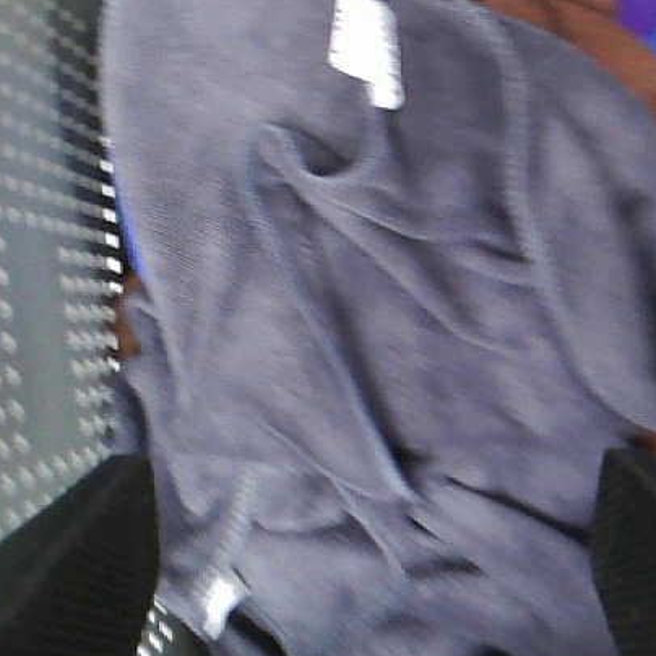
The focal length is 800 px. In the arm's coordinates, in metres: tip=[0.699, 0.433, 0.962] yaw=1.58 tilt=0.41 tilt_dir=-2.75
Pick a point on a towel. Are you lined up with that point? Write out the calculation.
Towel: pixel (408, 319)
Going straight down, the gripper lands at: (435, 398)
Gap right in the picture ~ -0.010 m
Gap up in the picture ~ 0.027 m
Picture right, in the arm's axes = (cos(yaw), sin(yaw)) = (cos(1.58), sin(1.58)) = (-0.009, 1.000)
Picture up, in the arm's axes = (-sin(yaw), cos(yaw)) = (-1.000, -0.009)
Move = gap right * picture right + gap up * picture up = -0.010 * (-0.009, 1.000) + 0.027 * (-1.000, -0.009) = (-0.027, -0.010) m
New position = tip + move = (0.699, 0.433) + (-0.027, -0.010) = (0.672, 0.423) m
Distance to move = sqrt((-0.027)**2 + (-0.010)**2) = 0.029 m
Lined up (within 0.02 m)? 0.029 >= 0.02, so no
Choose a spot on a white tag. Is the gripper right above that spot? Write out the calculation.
White tag: pixel (362, 43)
Going straight down, the gripper lands at: (435, 398)
Gap right in the picture ~ -0.020 m
Gap up in the picture ~ 0.109 m
Picture right, in the arm's axes = (cos(yaw), sin(yaw)) = (cos(1.58), sin(1.58)) = (-0.009, 1.000)
Picture up, in the arm's axes = (-sin(yaw), cos(yaw)) = (-1.000, -0.009)
Move = gap right * picture right + gap up * picture up = -0.020 * (-0.009, 1.000) + 0.109 * (-1.000, -0.009) = (-0.109, -0.021) m
New position = tip + move = (0.699, 0.433) + (-0.109, -0.021) = (0.590, 0.412) m
Distance to move = sqrt((-0.109)**2 + (-0.021)**2) = 0.111 m
Lined up (within 0.02 m)? 0.111 >= 0.02, so no
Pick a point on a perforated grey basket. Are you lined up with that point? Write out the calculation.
Perforated grey basket: pixel (4, 270)
Going straight down, the gripper lands at: (435, 398)
Gap right in the picture ~ -0.132 m
Gap up in the picture ~ 0.040 m
Picture right, in the arm's axes = (cos(yaw), sin(yaw)) = (cos(1.58), sin(1.58)) = (-0.009, 1.000)
Picture up, in the arm's axes = (-sin(yaw), cos(yaw)) = (-1.000, -0.009)
Move = gap right * picture right + gap up * picture up = -0.132 * (-0.009, 1.000) + 0.040 * (-1.000, -0.009) = (-0.039, -0.132) m
New position = tip + move = (0.699, 0.433) + (-0.039, -0.132) = (0.660, 0.301) m
Distance to move = sqrt((-0.039)**2 + (-0.132)**2) = 0.138 m
Lined up (within 0.02 m)? 0.138 >= 0.02, so no
